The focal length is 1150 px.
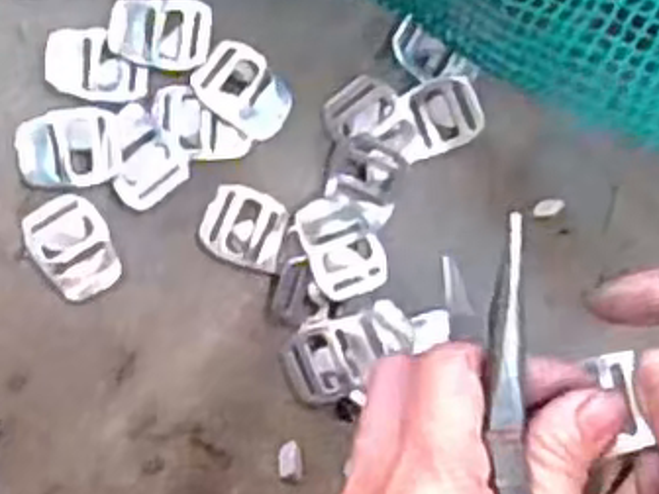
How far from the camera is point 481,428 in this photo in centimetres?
29.8

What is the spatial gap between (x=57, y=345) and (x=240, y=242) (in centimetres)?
8.1

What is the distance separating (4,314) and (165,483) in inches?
3.53

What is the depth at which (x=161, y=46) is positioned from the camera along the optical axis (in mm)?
438

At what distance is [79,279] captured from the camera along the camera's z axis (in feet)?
1.43

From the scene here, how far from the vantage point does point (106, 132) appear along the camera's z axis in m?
0.43

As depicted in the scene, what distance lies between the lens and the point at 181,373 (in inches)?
17.67

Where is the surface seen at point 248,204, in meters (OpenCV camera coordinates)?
(-0.032, -0.017, 0.446)

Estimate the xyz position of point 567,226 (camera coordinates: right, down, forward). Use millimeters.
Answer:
(97, -9, 479)

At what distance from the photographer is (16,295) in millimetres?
436

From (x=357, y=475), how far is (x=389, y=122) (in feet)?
0.60

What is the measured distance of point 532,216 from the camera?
1.545 feet

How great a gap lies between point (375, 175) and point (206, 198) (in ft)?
0.22

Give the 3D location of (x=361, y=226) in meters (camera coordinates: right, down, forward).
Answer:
(0.012, -0.008, 0.446)

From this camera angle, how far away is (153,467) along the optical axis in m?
0.45

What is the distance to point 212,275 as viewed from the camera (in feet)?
1.47
